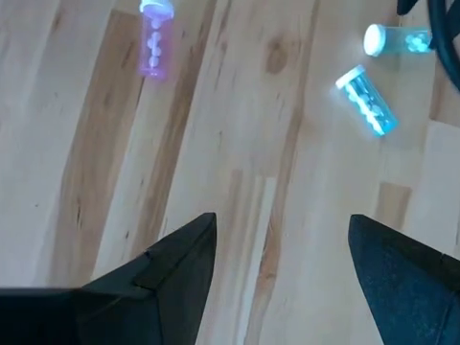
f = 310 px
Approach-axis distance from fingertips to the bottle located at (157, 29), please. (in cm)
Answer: 20.4 cm.
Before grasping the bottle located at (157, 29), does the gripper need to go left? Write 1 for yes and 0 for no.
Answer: 1
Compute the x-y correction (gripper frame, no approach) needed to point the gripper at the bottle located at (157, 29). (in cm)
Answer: 10.2 cm left, 8.3 cm up.
